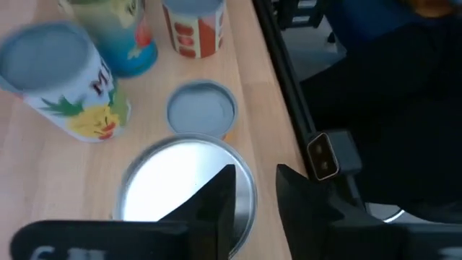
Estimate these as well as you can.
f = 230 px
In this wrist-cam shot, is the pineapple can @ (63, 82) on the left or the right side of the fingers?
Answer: Left.
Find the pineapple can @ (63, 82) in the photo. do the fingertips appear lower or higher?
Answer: Lower.
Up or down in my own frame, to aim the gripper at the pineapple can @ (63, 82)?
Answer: Up.
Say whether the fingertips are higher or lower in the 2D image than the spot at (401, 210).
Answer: Higher.
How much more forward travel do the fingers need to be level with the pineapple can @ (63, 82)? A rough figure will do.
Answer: 6 centimeters.
